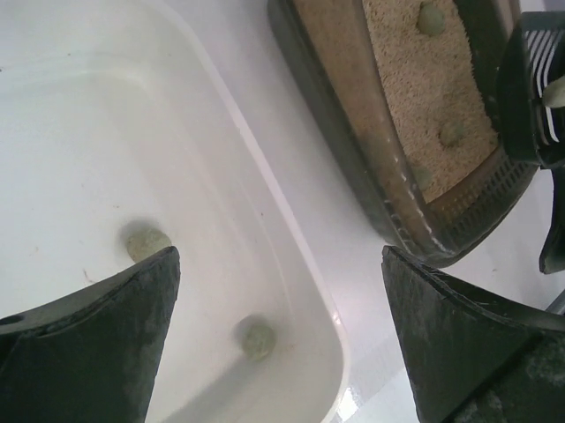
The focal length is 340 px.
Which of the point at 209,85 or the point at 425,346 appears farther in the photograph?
the point at 209,85

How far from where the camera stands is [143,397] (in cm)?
11.1

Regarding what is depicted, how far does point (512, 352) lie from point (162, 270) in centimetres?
11.0

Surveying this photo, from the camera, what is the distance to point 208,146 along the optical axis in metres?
0.284

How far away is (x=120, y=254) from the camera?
273mm

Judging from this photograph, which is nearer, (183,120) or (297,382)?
(183,120)

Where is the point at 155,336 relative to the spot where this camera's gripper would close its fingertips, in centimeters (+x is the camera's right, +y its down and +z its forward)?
(-4.4, 2.6, -2.8)

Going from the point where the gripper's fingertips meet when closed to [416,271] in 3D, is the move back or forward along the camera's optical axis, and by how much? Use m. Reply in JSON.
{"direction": "back", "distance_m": 0.038}

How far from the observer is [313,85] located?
0.302m

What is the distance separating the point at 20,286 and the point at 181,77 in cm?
19.0

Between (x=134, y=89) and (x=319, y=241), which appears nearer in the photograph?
(x=134, y=89)

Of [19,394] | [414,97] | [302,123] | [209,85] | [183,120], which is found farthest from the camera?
[414,97]

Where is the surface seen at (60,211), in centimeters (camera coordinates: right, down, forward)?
(-16.8, 0.0, 25.4)

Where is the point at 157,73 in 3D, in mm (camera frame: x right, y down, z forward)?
(-100, -109, 267)

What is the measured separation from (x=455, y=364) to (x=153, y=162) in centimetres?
26.1

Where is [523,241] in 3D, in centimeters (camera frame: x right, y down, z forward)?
(36.2, 4.4, 51.7)

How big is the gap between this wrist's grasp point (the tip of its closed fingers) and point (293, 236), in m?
0.106

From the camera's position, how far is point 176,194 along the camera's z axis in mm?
291

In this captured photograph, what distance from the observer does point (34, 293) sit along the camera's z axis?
0.247 metres

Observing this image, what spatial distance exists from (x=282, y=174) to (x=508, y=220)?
37.3 cm

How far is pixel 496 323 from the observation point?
0.069m

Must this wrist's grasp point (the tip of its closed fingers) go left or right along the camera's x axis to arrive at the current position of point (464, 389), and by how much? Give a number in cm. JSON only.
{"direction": "right", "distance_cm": 4.5}

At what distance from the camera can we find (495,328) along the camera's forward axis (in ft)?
0.227

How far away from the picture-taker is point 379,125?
0.928 feet

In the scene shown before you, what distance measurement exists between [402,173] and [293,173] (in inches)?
4.09

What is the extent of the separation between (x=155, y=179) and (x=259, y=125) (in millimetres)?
108

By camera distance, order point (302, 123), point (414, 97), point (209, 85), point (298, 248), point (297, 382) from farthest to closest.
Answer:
point (414, 97) → point (302, 123) → point (297, 382) → point (298, 248) → point (209, 85)
